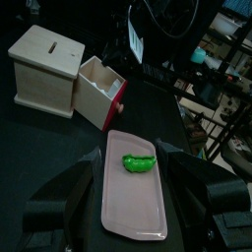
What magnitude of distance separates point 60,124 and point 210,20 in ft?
2.915

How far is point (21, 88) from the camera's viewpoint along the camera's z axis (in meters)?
0.392

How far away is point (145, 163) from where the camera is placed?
39.7 centimetres

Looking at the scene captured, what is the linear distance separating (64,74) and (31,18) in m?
0.484

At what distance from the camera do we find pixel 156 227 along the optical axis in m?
0.342

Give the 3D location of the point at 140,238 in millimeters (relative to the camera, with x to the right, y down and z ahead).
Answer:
(28, 170, 312)

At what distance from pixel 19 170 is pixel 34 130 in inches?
3.50

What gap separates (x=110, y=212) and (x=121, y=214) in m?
0.025

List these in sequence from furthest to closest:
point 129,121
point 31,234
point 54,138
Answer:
1. point 129,121
2. point 54,138
3. point 31,234

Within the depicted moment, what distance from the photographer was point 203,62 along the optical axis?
3.261 ft

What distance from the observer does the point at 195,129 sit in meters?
0.965

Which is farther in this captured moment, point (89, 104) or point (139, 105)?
point (139, 105)

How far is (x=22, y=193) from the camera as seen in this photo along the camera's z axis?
0.952 feet

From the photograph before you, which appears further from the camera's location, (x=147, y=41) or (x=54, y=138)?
(x=147, y=41)

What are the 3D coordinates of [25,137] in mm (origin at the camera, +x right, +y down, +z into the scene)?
(-235, 18, 358)

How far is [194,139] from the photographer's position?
35.79 inches

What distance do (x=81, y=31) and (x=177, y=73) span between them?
0.552 metres

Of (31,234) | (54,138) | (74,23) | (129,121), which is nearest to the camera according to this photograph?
(31,234)

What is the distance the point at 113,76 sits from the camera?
1.648ft

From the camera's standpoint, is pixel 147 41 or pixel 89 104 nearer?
pixel 89 104

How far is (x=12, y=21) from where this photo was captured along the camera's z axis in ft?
1.966

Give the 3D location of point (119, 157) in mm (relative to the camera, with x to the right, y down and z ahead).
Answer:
(-18, 62, 419)

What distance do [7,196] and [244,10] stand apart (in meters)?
1.452
